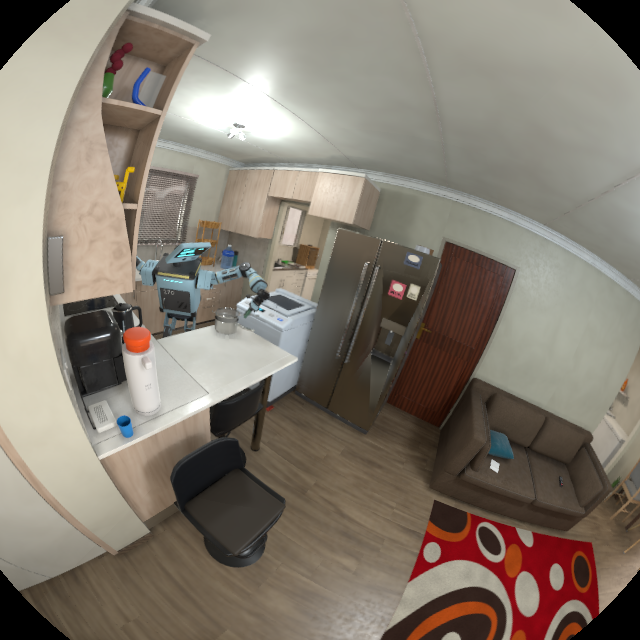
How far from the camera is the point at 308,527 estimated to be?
1.25 m

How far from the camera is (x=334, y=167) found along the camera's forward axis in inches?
101.62

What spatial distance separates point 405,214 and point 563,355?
2393mm

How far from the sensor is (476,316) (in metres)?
2.20

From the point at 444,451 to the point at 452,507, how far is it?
0.57 m

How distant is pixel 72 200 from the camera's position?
14.45 inches

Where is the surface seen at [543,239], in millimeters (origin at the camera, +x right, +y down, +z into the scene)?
(2270, -818, 1649)

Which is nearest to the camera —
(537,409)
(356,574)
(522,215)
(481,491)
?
(356,574)

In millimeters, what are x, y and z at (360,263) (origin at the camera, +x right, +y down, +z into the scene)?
(333, -464, 1956)

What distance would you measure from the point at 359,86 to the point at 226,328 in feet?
5.68

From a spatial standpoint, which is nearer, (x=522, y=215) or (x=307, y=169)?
(x=522, y=215)

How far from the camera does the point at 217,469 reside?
0.92 meters

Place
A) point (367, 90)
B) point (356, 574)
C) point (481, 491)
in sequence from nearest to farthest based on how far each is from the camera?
point (367, 90) < point (356, 574) < point (481, 491)

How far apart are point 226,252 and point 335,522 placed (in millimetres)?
3448

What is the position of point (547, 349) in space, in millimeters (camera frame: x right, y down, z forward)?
(2429, 315, 1796)

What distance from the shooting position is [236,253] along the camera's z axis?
3.52 m

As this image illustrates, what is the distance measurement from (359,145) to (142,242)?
2.81 metres

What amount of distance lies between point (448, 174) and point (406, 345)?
5.110ft

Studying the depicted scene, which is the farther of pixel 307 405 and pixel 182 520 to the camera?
pixel 307 405

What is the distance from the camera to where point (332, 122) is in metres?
1.39

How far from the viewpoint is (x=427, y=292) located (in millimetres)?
1726

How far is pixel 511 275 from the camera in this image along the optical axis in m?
1.92

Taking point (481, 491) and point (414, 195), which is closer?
point (481, 491)
